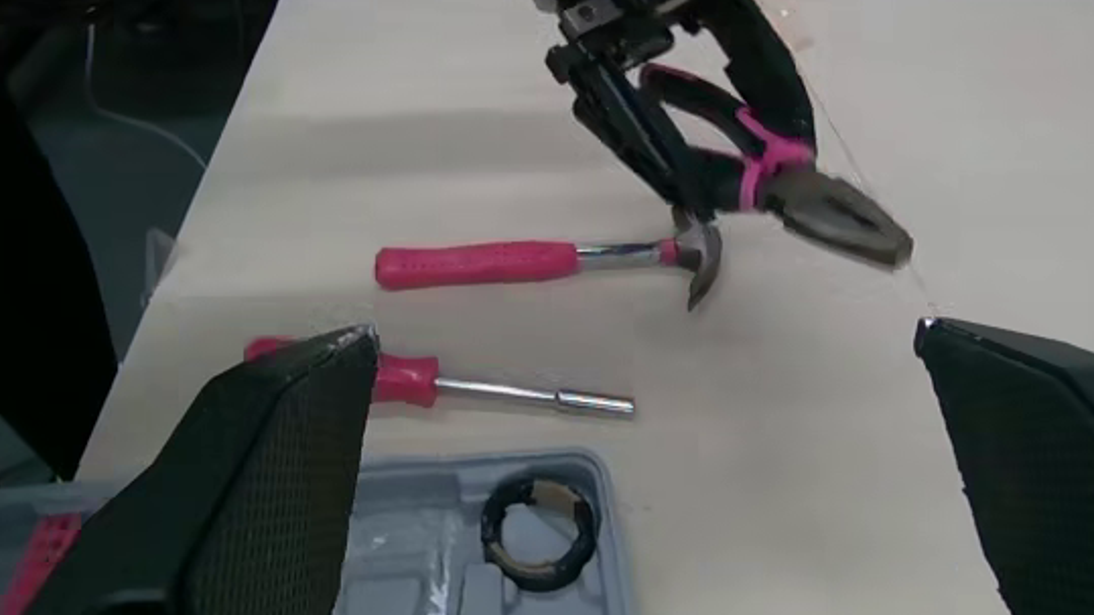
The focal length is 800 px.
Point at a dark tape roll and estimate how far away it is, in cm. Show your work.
Location: (534, 492)
Edge pixels: (538, 477), (538, 591)
Apparent size = 591 - 477 = 114 px
True size: about 4.1 cm
Distance = focal length * true size / apparent size = 800 * 4.1 / 114 = 28.8 cm
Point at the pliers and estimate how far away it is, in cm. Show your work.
Location: (774, 177)
Edge pixels: (745, 210), (791, 136)
Apparent size = sqrt((791 - 745)^2 + (210 - 136)^2) = 87 px
True size: about 3.0 cm
Distance = focal length * true size / apparent size = 800 * 3.0 / 87 = 27.6 cm
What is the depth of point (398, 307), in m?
0.407
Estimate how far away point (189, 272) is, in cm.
42.2
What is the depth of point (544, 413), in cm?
36.2
